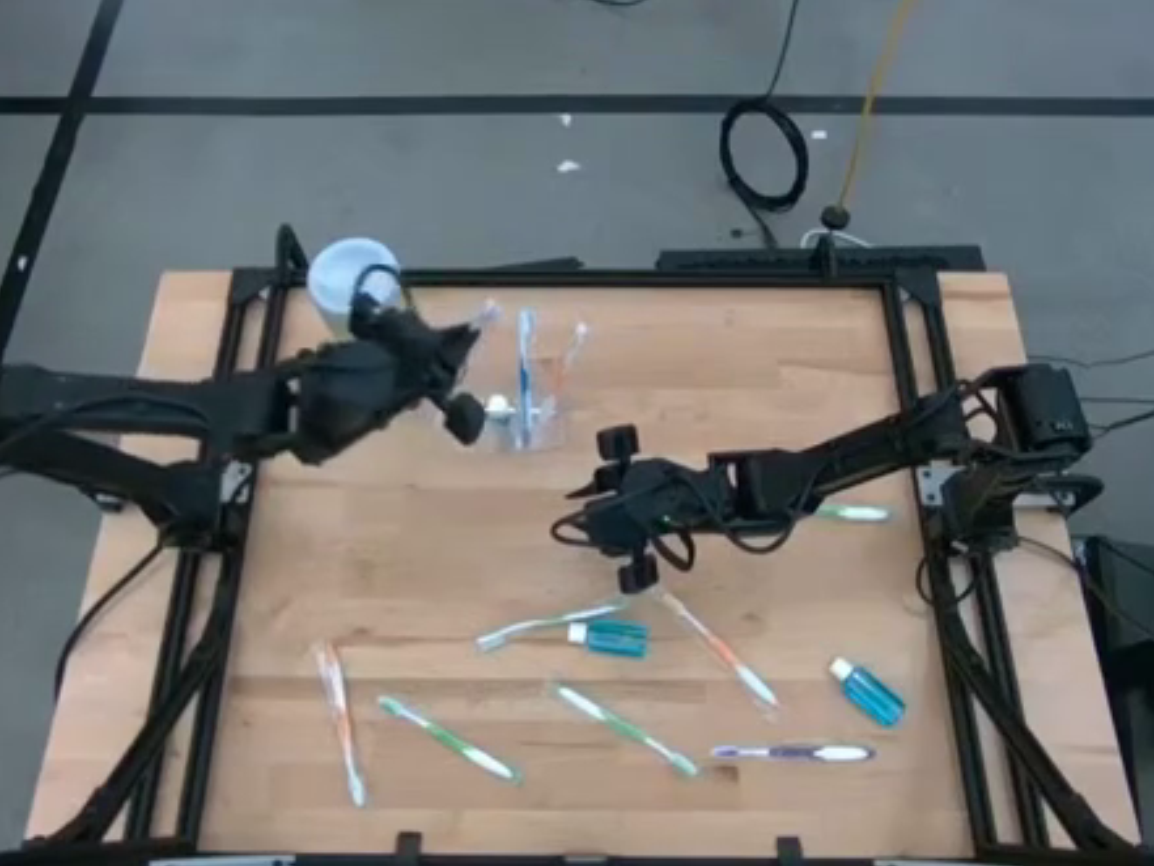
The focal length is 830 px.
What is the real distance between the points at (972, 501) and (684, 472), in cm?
34.1
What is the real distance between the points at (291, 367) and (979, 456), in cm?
59.6
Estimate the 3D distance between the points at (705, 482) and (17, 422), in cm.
58.0
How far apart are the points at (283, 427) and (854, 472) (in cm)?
49.9
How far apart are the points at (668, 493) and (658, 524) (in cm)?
9.4
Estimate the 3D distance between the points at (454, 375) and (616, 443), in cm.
18.8
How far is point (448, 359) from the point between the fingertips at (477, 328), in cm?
7.6
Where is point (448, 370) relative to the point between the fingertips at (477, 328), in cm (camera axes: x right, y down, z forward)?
-2.2, 4.6, -6.0
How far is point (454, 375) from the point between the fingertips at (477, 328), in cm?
8.0
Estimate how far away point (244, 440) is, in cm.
72.2
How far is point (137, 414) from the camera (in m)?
0.699
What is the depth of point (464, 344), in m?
0.849
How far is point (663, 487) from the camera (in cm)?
77.4
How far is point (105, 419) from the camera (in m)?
0.694
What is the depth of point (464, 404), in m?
0.789
